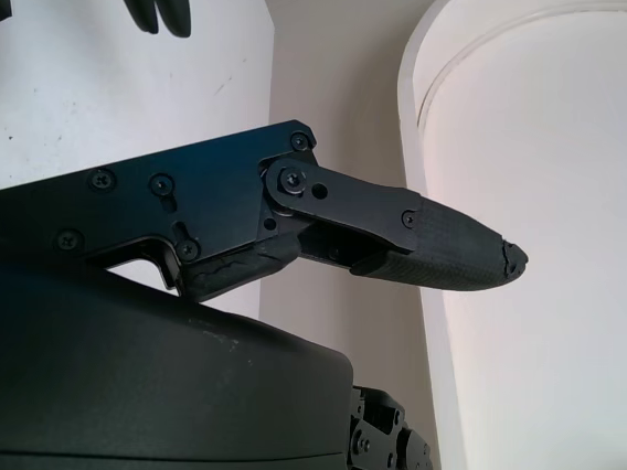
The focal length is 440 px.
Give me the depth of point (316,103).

0.841 m

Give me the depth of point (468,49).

0.756 m

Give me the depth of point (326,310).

0.659 m

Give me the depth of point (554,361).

0.558 m

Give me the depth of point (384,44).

0.825 m

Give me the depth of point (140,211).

0.075 m

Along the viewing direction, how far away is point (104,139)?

0.368 m

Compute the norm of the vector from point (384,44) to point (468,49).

0.156 m

